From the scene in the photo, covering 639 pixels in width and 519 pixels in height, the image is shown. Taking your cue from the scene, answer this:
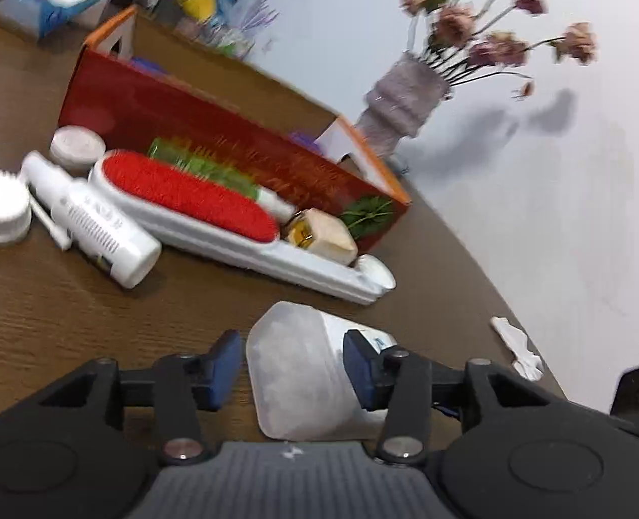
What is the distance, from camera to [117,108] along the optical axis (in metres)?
0.220

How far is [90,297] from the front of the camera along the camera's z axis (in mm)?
155

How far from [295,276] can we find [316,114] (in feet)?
1.077

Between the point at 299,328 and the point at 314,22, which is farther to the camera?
the point at 314,22

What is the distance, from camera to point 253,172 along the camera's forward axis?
291 millimetres

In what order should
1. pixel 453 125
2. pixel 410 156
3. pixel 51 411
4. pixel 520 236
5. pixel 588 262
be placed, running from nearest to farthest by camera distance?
pixel 51 411 < pixel 588 262 < pixel 520 236 < pixel 453 125 < pixel 410 156

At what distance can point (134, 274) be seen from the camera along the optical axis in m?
0.161

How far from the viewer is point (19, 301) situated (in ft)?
0.410

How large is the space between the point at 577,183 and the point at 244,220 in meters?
0.673

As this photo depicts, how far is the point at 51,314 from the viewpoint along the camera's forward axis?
0.134 meters

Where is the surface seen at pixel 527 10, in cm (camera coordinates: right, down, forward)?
(36.2, -41.1, 45.8)

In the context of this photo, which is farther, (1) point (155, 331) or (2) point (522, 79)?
(2) point (522, 79)

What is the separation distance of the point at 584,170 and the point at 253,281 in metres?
0.687

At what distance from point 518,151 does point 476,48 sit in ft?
0.827

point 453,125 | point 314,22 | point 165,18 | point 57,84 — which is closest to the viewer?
point 57,84

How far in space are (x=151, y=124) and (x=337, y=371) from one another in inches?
8.30

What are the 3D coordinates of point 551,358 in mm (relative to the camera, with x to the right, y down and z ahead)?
(436, 186, 588)

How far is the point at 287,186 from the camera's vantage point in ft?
1.018

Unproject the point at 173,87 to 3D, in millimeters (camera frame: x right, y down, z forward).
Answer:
(-98, -117, 223)

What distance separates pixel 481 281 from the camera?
2.118 feet

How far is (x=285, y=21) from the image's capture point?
168.2 cm

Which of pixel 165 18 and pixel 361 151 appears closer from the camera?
pixel 361 151

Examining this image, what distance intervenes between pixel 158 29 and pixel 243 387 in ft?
1.349
